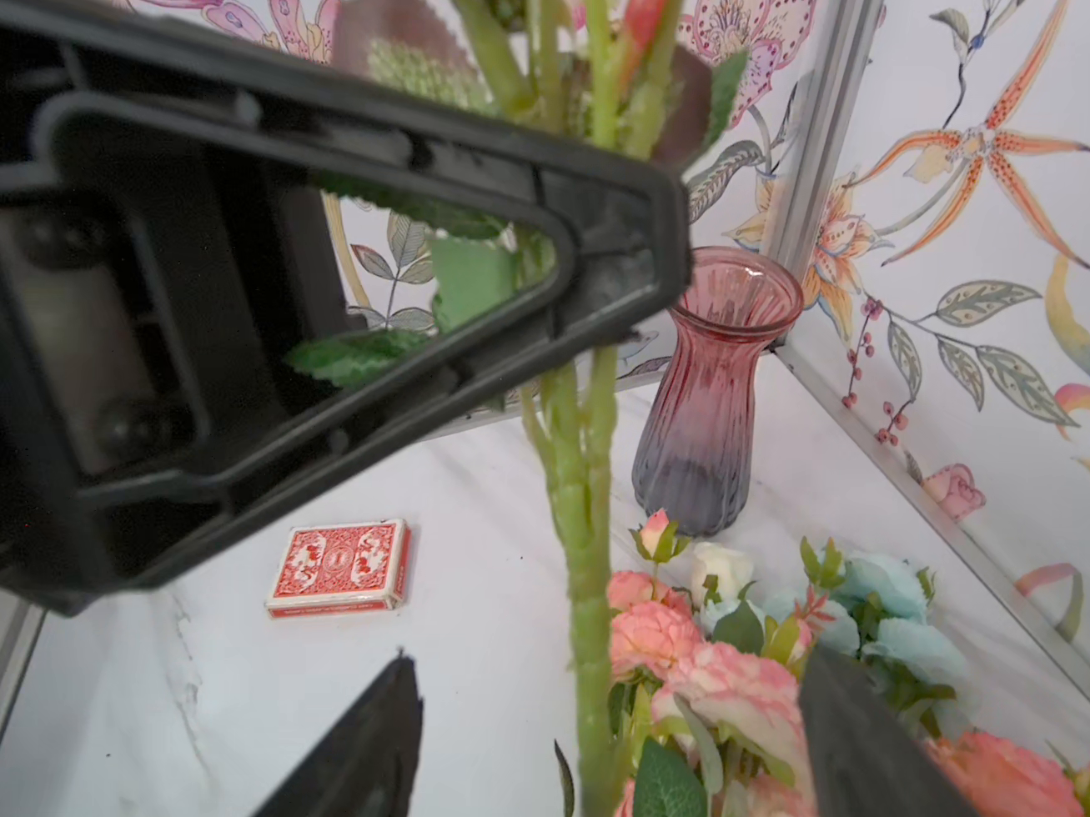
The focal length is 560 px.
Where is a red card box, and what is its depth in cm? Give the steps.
Location: (344, 564)
Endpoints: (279, 571), (406, 563)
Size in pixels = sqrt((406 - 279)^2 + (571 - 563)^2) = 127 px
Actual size: about 9.7 cm
Depth = focal length * actual size / size in pixels = 560 * 9.7 / 127 = 42.8 cm
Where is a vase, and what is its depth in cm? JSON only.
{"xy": [717, 457], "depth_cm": 42.5}
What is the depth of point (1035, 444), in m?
0.447
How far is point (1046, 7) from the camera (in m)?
0.384
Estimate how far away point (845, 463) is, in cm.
55.9
